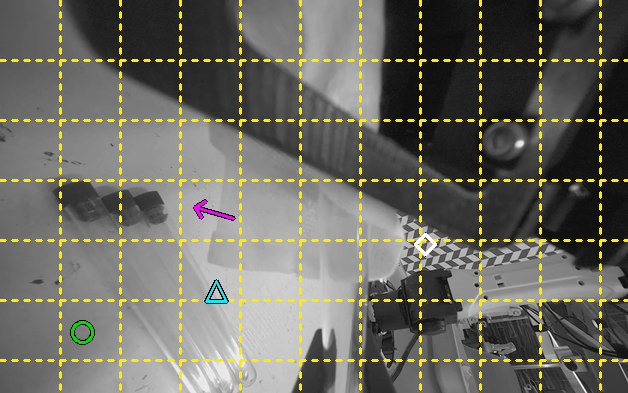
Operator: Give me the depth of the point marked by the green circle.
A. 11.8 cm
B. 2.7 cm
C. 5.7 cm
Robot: A. 11.8 cm
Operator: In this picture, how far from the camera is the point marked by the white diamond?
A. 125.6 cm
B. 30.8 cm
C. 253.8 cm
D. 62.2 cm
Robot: D. 62.2 cm
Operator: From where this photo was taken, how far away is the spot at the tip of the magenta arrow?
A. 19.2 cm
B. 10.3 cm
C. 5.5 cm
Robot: A. 19.2 cm
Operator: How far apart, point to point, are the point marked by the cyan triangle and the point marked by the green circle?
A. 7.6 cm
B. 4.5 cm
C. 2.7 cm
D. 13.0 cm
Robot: A. 7.6 cm
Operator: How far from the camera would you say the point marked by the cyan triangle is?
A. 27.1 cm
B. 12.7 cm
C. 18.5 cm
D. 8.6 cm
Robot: C. 18.5 cm
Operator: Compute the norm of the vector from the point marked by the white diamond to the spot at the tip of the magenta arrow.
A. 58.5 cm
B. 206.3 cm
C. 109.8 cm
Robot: A. 58.5 cm
